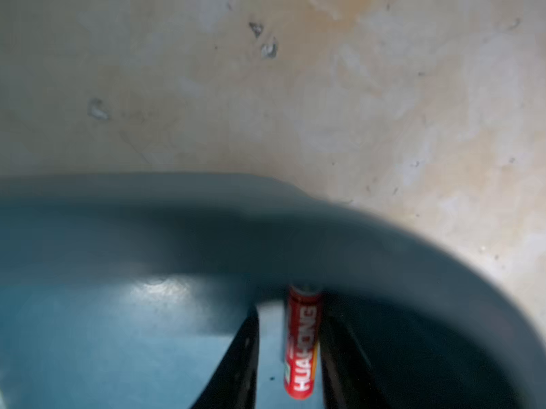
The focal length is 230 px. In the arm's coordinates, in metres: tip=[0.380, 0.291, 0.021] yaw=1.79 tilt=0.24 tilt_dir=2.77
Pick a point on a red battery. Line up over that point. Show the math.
Red battery: pixel (301, 343)
Where the gripper would land: (289, 333)
Offset right in the image ≈ 0.003 m
Offset up in the image ≈ 0.003 m
Image right, in the arm's axes = (cos(yaw), sin(yaw)) = (cos(1.79), sin(1.79)) = (-0.217, 0.976)
Image up, in the arm's axes = (-sin(yaw), cos(yaw)) = (-0.976, -0.217)
Move = offset right × image right + offset up × image up = 0.003 × (-0.217, 0.976) + 0.003 × (-0.976, -0.217) = (-0.004, 0.002) m
New position = tip + move = (0.380, 0.291) + (-0.004, 0.002) = (0.376, 0.293) m
Distance to move = √((-0.004)² + 0.002²) = 0.004 m
Lined up already (within 0.02 m)? 0.004 < 0.02, so yes
